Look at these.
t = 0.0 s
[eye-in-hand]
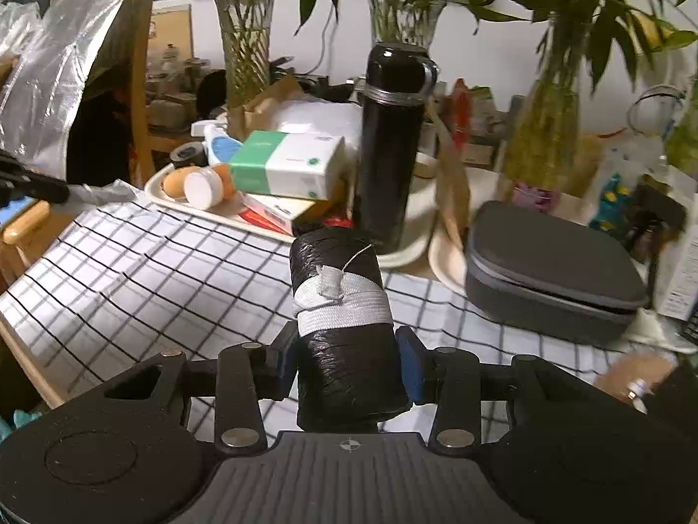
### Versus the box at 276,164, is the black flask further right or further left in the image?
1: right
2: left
1

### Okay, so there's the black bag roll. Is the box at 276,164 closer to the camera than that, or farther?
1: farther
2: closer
1

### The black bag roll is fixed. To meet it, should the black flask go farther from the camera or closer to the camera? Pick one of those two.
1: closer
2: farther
1

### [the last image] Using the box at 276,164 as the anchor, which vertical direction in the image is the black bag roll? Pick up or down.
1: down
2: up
1

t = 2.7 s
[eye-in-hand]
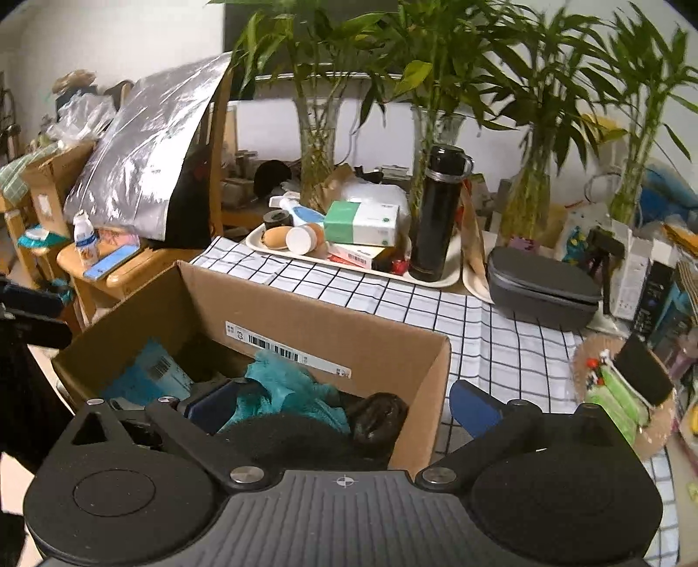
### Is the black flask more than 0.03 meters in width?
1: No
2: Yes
2

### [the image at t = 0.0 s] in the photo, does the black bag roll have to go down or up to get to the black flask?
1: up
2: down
1

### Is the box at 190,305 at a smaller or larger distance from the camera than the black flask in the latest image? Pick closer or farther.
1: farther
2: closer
2

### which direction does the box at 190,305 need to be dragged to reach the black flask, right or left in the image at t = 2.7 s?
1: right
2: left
1

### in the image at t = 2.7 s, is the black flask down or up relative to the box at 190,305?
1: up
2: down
1

